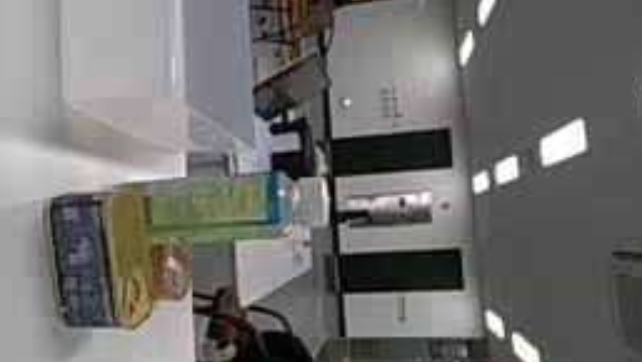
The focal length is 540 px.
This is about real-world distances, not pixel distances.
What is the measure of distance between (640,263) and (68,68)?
14.635 ft

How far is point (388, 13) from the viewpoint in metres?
7.583

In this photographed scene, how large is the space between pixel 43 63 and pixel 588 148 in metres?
5.116

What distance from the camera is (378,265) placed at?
8236 millimetres

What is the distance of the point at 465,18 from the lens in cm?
759.7

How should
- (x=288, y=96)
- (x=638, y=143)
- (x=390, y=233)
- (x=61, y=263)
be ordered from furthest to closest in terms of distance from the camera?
1. (x=390, y=233)
2. (x=638, y=143)
3. (x=288, y=96)
4. (x=61, y=263)

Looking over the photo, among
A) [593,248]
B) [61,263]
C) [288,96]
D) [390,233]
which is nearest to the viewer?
[61,263]

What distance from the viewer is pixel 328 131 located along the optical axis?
7843mm

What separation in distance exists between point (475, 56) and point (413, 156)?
157.3cm

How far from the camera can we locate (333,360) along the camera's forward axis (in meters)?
8.524

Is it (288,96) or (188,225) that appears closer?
(188,225)

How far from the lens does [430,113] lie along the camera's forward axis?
780.8 cm

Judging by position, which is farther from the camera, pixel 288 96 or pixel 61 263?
pixel 288 96

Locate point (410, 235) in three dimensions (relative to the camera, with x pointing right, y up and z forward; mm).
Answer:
(1269, -795, 8097)

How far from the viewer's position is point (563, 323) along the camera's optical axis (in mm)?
5756

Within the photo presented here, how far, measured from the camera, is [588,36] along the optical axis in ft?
15.369

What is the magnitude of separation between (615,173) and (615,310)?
108.1 centimetres

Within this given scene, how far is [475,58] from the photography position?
24.976ft

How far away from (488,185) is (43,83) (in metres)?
7.731

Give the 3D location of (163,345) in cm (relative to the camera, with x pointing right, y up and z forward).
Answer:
(-16.3, -17.1, 54.8)

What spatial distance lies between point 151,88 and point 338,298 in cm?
831.3

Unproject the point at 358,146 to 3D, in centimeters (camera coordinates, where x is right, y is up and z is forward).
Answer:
(51.1, 50.4, 793.0)

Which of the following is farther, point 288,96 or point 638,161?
point 638,161
